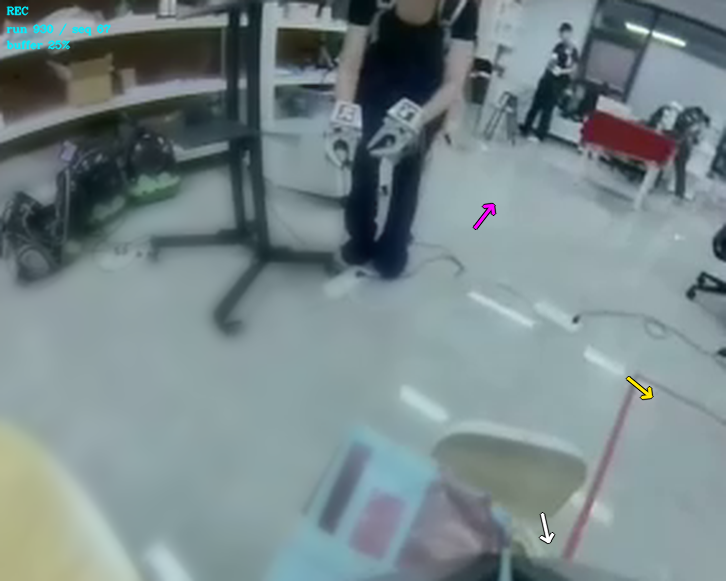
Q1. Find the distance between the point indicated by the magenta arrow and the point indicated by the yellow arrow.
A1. About 6.0 feet

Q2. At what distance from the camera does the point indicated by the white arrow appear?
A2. About 2.5 feet

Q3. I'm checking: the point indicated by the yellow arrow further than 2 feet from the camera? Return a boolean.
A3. True

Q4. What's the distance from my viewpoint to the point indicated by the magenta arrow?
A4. About 8.8 feet

